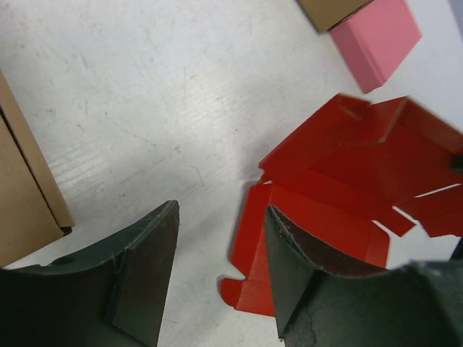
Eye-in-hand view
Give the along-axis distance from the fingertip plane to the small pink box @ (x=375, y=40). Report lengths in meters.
0.22 meters
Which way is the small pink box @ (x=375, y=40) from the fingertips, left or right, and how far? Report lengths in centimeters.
right 16 centimeters
